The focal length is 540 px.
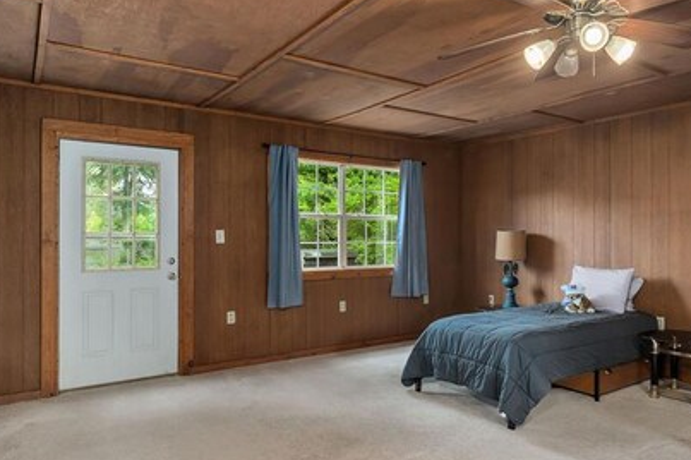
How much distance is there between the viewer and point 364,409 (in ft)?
12.8

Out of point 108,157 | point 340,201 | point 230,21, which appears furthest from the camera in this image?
point 340,201

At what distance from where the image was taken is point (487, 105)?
4718mm

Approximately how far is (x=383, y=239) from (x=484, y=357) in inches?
108

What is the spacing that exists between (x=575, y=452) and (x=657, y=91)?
2.87 m

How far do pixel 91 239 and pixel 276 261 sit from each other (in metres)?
1.62

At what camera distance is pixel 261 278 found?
539cm

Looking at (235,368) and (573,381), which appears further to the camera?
(235,368)

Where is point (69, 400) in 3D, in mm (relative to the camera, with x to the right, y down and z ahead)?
(-2065, 1287, 4252)

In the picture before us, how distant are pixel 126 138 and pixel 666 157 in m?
4.68

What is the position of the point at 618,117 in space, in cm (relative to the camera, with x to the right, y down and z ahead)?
(261, -107, 499)

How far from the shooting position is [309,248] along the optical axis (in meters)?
5.79

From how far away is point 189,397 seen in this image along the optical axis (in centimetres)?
427

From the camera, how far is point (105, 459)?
10.3ft

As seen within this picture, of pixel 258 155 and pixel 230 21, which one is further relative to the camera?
pixel 258 155

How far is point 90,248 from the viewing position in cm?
460

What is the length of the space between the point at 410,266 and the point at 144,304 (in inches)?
113

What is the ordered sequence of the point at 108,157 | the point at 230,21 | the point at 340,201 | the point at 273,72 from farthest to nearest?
the point at 340,201 > the point at 108,157 > the point at 273,72 > the point at 230,21

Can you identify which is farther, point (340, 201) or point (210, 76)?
point (340, 201)

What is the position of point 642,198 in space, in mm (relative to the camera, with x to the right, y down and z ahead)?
(2749, -293, 4810)

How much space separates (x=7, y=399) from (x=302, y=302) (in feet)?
8.27

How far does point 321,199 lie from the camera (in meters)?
5.88

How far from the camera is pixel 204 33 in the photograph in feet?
10.5
